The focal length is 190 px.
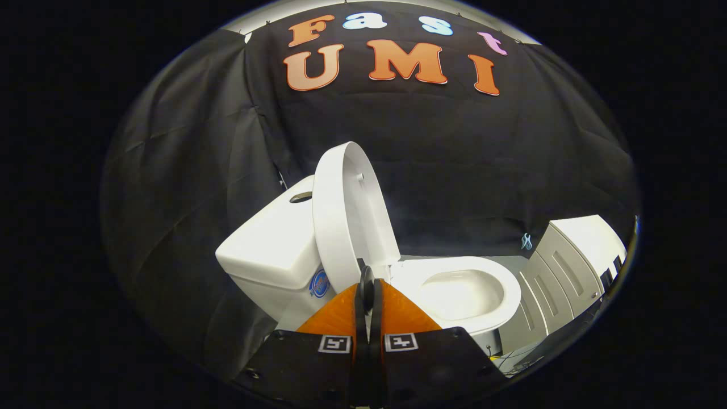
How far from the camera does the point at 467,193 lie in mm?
969

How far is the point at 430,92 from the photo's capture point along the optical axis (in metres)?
0.691

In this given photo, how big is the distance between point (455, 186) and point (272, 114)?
1.158 m

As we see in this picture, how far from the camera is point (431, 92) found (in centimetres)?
69.0

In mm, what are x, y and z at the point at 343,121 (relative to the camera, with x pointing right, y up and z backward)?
(-131, 537, -855)

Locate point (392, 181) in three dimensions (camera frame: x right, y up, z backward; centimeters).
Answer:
(12.8, 19.5, -101.6)

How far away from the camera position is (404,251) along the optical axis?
4.323 feet

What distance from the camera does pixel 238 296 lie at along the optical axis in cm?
74.8

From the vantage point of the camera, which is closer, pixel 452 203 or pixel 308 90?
pixel 308 90

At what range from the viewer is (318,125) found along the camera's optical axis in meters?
0.886

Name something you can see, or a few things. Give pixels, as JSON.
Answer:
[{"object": "cistern", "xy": [273, 250]}, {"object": "toilet bowl", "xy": [463, 295]}, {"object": "pale cabinet", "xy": [562, 266]}, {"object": "toilet lid", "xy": [346, 216]}]

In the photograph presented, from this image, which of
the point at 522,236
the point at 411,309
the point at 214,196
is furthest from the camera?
the point at 522,236

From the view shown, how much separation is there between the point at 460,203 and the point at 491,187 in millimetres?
225

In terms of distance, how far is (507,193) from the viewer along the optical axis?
907 mm

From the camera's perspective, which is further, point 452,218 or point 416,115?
point 452,218

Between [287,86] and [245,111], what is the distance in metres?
0.289

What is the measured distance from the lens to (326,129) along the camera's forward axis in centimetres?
89.2

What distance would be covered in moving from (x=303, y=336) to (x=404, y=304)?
69mm
